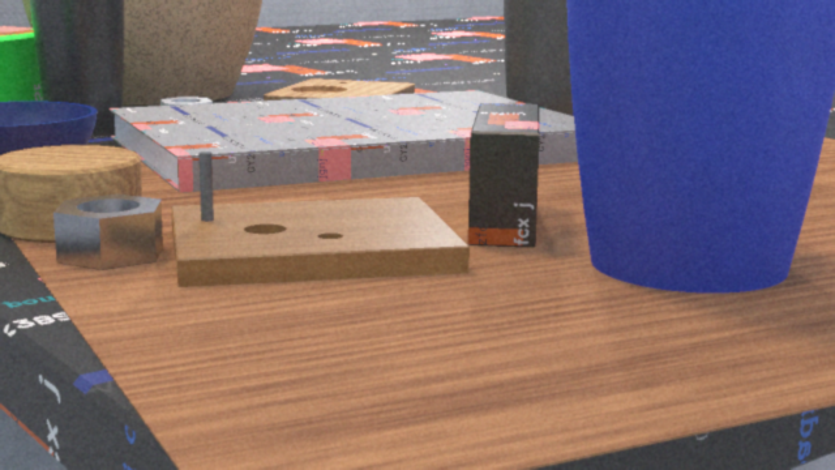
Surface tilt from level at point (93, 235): 90 deg
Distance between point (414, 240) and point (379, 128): 0.189 m
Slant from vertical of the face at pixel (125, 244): 0 deg
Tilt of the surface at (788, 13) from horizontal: 86 deg
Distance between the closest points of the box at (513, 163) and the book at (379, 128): 0.062 m
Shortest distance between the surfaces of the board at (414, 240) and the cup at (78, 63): 0.233 m
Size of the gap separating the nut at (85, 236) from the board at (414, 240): 0.004 m
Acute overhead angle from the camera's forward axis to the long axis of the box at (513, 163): 5 deg
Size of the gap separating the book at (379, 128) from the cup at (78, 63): 0.028 m
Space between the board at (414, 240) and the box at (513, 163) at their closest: 0.008 m
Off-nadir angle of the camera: 76 deg
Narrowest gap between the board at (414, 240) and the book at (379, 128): 0.064 m
